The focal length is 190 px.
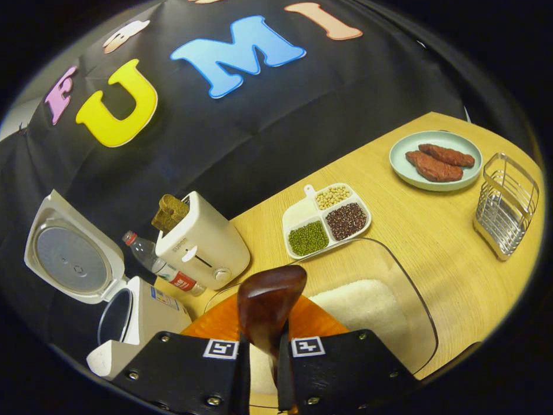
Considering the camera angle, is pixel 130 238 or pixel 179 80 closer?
pixel 130 238

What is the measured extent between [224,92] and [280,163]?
11.96 inches

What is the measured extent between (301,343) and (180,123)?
603 millimetres

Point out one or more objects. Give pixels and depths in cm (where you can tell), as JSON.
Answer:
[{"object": "cooker", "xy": [144, 315], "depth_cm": 16.9}, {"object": "cream toaster", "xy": [205, 245], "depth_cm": 28.5}, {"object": "orange mat", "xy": [215, 325], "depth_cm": 8.1}, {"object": "clear glass dish", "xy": [415, 306]}, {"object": "plastic bottle", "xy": [161, 265], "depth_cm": 29.3}, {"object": "wire chopstick holder", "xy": [505, 206]}]

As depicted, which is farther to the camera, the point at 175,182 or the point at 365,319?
the point at 175,182

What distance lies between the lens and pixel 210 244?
0.289 m

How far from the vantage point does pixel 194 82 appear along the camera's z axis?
401 mm

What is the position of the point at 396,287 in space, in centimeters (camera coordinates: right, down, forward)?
(14.8, 10.8, 17.8)

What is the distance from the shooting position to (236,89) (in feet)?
1.436

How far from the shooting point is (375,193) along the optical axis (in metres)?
0.333

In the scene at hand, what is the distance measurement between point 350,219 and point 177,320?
1.119 ft

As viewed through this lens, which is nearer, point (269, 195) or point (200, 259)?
point (200, 259)

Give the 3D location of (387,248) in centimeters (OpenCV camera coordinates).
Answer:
(16.0, 6.5, 23.2)

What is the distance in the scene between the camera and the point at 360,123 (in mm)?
517

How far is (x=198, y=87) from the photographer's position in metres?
0.412

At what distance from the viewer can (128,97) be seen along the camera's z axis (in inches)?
13.94

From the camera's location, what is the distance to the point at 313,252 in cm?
28.9

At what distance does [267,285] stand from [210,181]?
0.550 m
